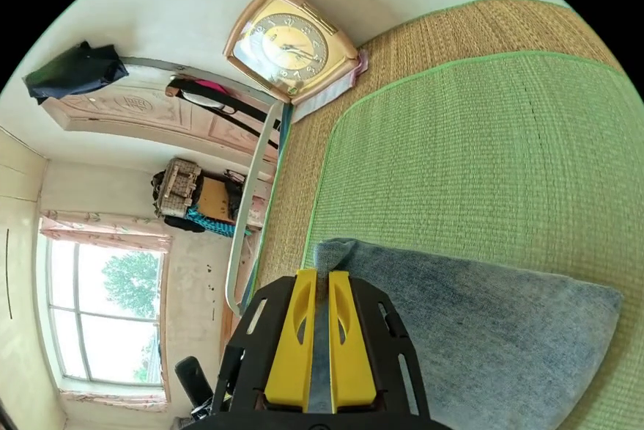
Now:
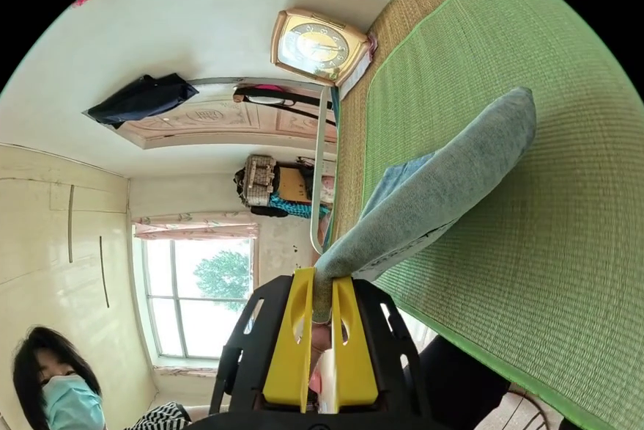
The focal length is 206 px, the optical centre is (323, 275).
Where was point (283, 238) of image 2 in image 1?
[196, 256]
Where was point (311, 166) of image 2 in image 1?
[238, 183]
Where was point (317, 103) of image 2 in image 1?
[262, 117]
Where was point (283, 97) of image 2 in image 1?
[223, 101]
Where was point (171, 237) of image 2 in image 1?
[76, 239]
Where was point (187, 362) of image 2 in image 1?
[92, 386]
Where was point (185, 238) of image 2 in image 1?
[90, 242]
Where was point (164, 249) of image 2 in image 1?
[68, 253]
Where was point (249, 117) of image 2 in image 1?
[181, 116]
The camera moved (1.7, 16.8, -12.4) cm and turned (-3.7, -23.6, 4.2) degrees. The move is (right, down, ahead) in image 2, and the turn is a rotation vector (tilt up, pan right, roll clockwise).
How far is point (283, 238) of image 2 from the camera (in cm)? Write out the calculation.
Same point in image 1: (196, 256)
Lens distortion: too large to triangulate
Depth by eye ≈ 238.4 cm
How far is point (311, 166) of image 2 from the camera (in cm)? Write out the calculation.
Same point in image 1: (238, 183)
Lens distortion: too large to triangulate
Depth by eye ≈ 174.3 cm
